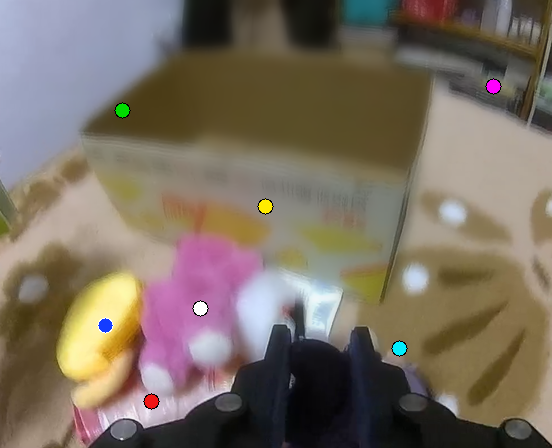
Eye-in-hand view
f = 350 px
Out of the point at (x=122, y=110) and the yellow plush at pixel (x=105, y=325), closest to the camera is the yellow plush at pixel (x=105, y=325).
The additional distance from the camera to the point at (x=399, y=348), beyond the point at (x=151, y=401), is 2.8 cm.
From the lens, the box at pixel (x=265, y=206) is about 20.0 cm away.
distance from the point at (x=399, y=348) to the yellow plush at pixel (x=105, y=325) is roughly 18.9 cm
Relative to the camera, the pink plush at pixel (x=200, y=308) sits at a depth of 17.0 cm.
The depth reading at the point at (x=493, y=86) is 89.3 cm.
